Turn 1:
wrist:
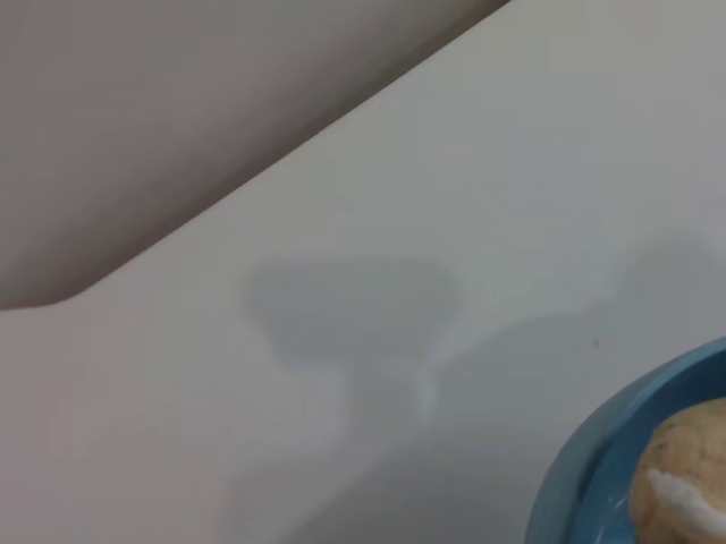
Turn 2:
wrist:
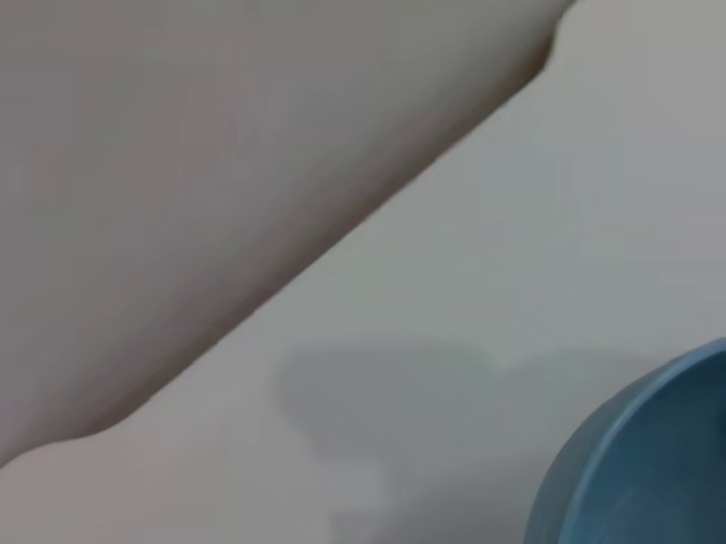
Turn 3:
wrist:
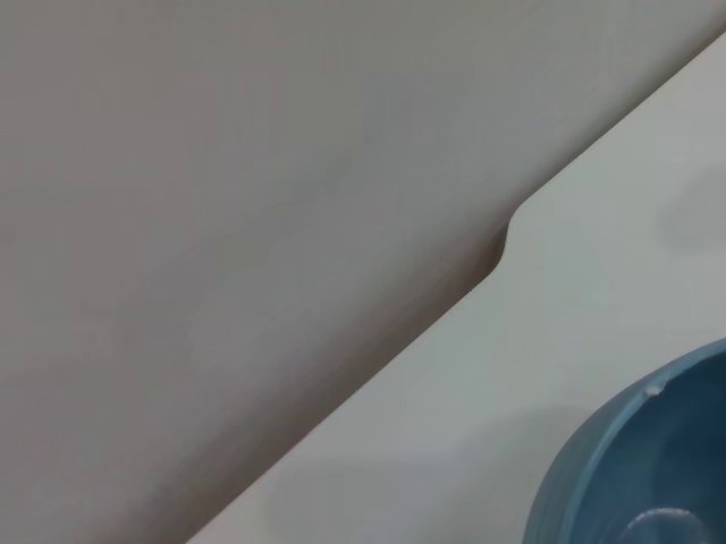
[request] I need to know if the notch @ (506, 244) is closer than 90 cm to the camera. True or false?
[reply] True
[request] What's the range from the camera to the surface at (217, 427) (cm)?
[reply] About 38 cm
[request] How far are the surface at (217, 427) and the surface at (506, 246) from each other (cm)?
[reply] About 21 cm
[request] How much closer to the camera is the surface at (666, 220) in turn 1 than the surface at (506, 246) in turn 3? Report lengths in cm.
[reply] 11 cm
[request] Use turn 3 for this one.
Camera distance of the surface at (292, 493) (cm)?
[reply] About 37 cm
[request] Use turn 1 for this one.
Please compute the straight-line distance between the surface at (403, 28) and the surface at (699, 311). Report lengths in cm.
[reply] About 23 cm
